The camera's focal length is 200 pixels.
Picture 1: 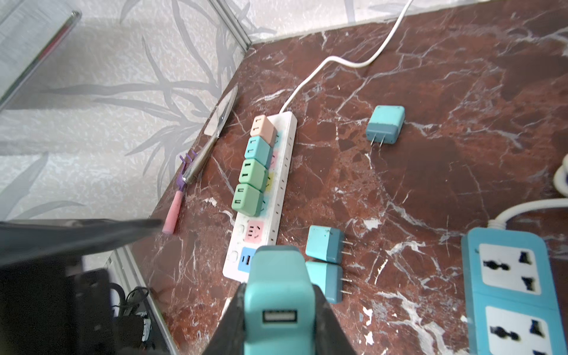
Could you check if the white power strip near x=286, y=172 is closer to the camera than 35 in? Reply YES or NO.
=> YES
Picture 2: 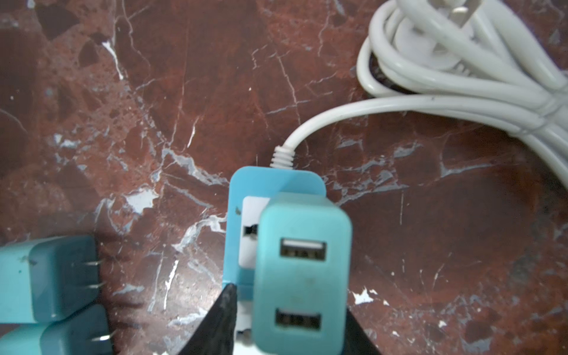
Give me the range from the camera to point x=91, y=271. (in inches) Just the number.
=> 5.1
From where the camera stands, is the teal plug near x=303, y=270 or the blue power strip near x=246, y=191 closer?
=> teal plug
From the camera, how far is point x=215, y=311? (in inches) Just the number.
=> 3.0
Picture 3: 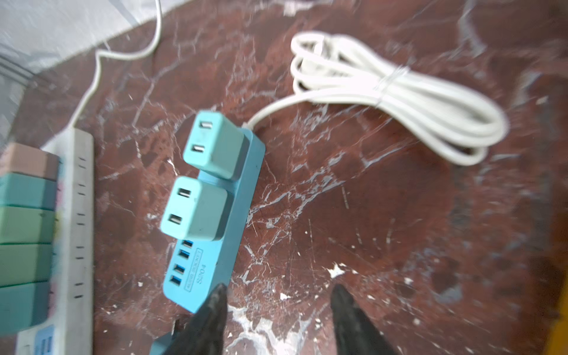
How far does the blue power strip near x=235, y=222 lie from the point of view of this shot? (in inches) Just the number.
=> 7.4
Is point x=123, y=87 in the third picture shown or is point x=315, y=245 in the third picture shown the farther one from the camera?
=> point x=123, y=87 in the third picture shown
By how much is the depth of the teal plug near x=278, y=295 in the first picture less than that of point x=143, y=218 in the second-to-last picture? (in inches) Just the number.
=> 2.5
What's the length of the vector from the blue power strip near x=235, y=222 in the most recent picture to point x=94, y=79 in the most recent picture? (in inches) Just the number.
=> 16.9
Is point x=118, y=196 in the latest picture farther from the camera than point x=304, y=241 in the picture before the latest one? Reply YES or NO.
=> YES
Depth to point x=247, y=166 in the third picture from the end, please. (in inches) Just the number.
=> 13.4
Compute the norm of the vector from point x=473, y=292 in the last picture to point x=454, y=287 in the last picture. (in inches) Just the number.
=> 0.4
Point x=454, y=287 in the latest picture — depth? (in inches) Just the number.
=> 5.5
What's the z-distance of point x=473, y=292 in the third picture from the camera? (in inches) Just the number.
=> 5.4
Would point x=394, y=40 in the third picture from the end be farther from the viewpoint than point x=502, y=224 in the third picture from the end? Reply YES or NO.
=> YES
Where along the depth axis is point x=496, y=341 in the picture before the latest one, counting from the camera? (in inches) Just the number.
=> 5.0
